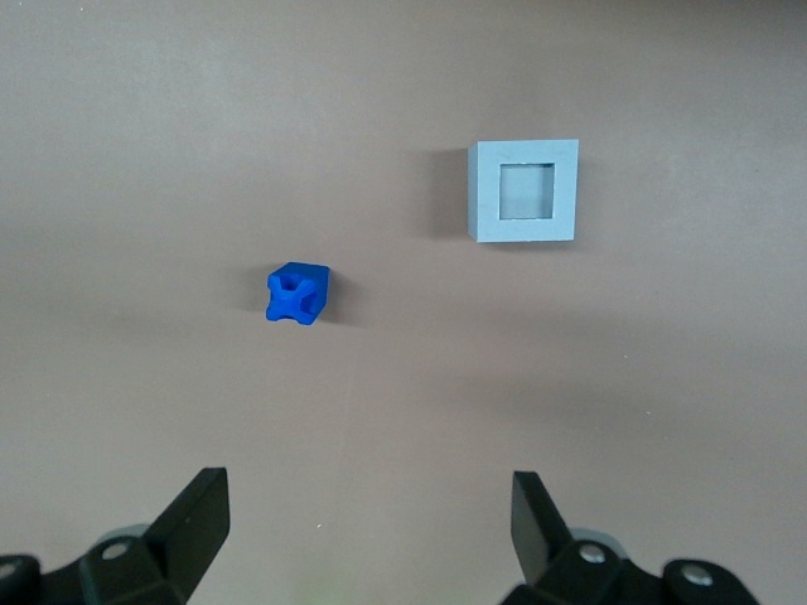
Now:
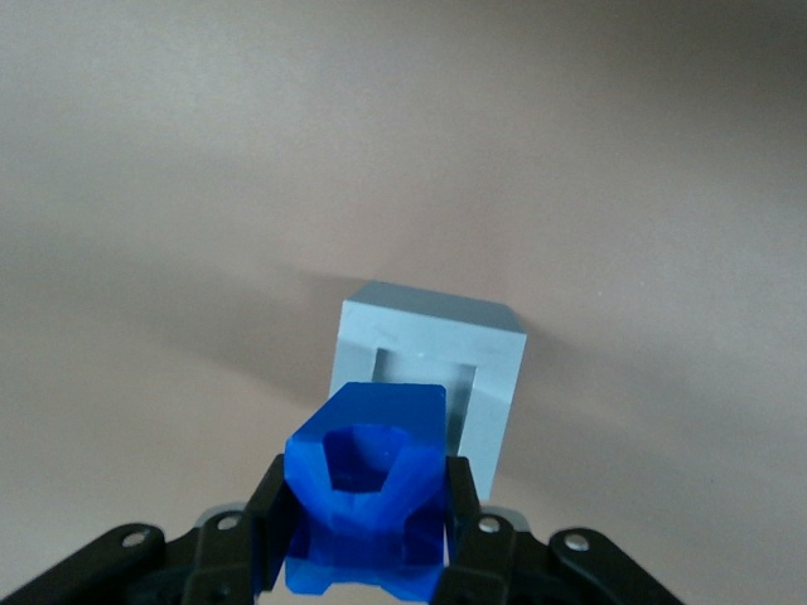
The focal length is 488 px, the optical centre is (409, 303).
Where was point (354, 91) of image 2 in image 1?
[440, 32]
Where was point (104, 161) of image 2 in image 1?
[291, 109]
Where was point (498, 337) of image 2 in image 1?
[563, 143]
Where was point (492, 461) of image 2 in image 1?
[572, 215]
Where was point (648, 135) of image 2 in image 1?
[617, 23]
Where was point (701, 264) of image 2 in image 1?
[662, 95]
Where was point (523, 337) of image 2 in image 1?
[576, 140]
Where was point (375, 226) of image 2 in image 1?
[466, 113]
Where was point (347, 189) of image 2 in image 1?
[445, 94]
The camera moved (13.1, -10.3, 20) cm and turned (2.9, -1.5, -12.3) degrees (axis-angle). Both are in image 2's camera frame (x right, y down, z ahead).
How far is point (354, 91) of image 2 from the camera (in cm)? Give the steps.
Match in image 1: (440, 32)
Lens distortion: small
Without the rotation = (440, 32) rotated by (-2.9, 1.5, 12.3) degrees = (505, 76)
Disparity in x = 505 - 354 = 151 px
Pixels from centre = 505 - 409 = 96 px
Depth = (focal length * move right - pixels from centre * move ahead) / disparity = (488 * 13.1 - 96 * 20) / 151 = (6392.8 - 1920) / 151 = 4472.8 / 151 = 29.6 cm
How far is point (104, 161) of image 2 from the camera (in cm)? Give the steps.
Match in image 1: (291, 109)
Lens distortion: small
Without the rotation = (291, 109) rotated by (-2.9, 1.5, 12.3) degrees = (347, 119)
Disparity in x = 347 - 104 = 243 px
Pixels from centre = 347 - 409 = -62 px
Depth = (focal length * move right - pixels from centre * move ahead) / disparity = (488 * 13.1 - (-62) * 20) / 243 = (6392.8 - (-1240)) / 243 = 7632.8 / 243 = 31.4 cm
